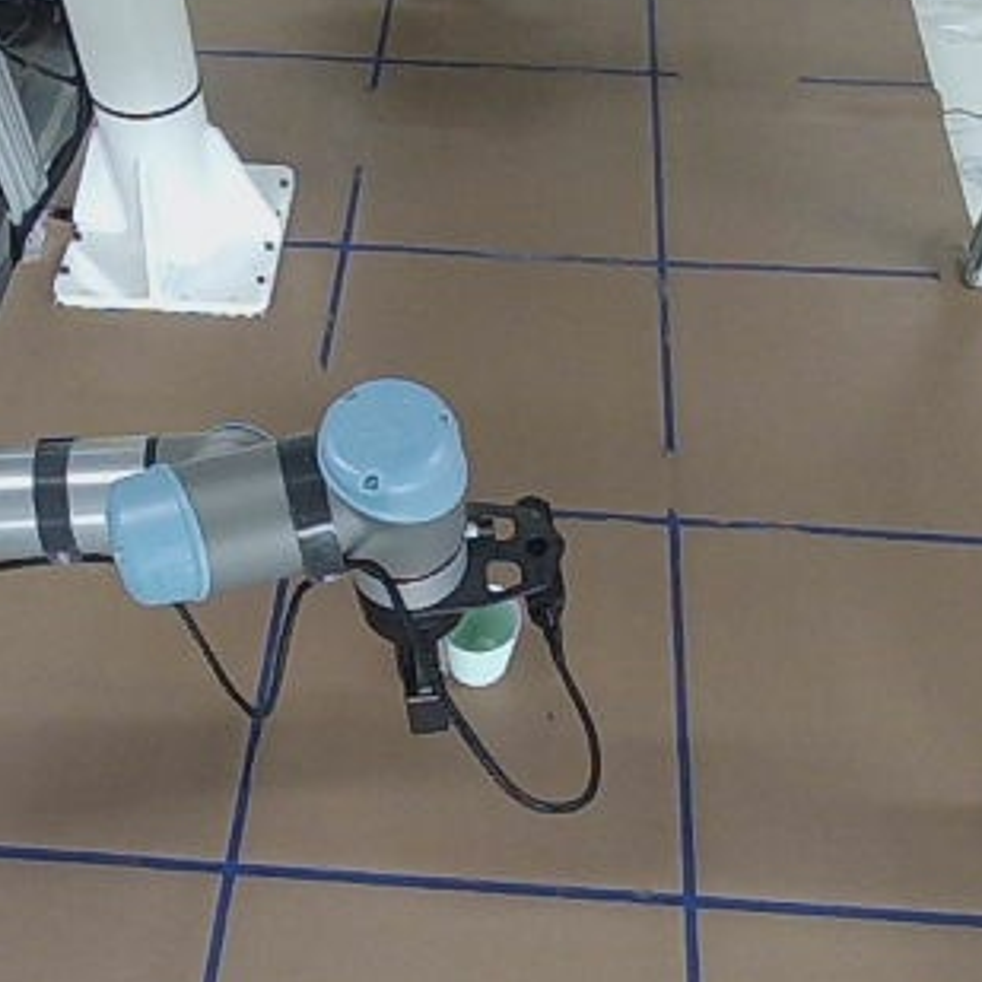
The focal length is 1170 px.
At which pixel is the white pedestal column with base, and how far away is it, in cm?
(173, 217), 138.3 cm
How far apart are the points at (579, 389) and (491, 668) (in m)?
0.40
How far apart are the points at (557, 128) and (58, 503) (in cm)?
112.7
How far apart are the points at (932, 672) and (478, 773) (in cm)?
45.3
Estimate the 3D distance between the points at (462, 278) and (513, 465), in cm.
30.1
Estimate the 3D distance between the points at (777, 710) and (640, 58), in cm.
105.7
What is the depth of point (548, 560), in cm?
75.1
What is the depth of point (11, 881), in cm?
101.4
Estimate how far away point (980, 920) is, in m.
1.00
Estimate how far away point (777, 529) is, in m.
1.23
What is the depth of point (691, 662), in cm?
114.3
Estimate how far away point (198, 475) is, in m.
0.63
